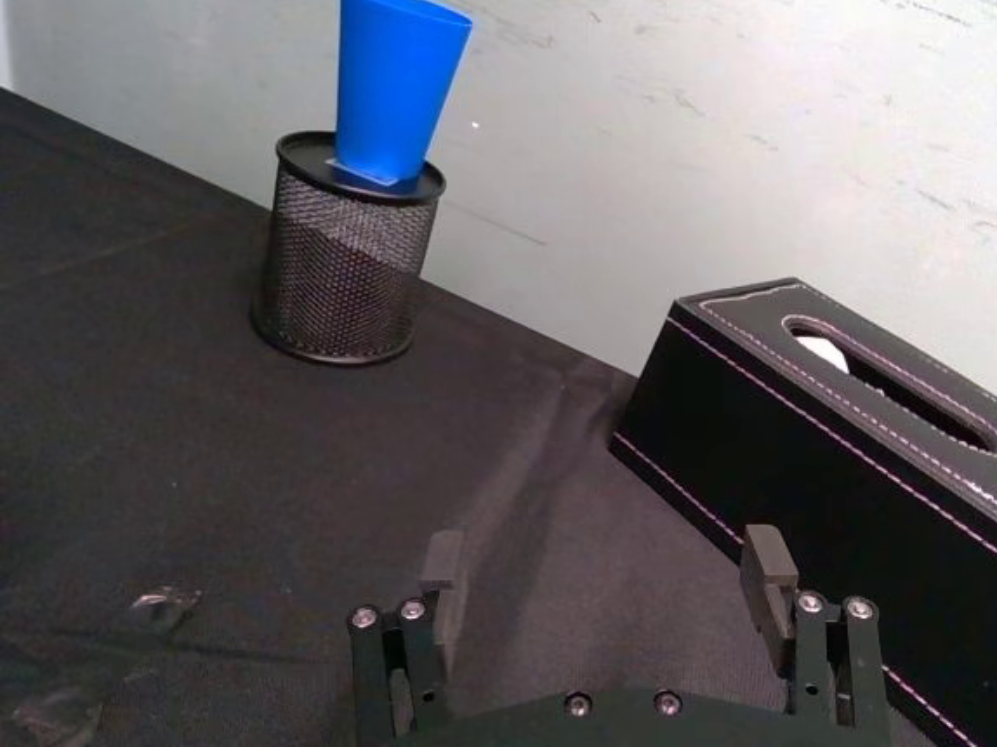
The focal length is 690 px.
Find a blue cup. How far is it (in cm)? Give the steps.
Location: (403, 42)
Edge pixels: (339, 69), (441, 103)
Apparent size = √((441 - 339)² + (103 - 69)²) = 108 px
True size ≈ 5.0 cm
Depth = focal length × true size / apparent size = 690 × 5.0 / 108 = 31.9 cm
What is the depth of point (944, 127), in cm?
54.8
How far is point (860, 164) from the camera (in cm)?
58.0
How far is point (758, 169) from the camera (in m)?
0.61
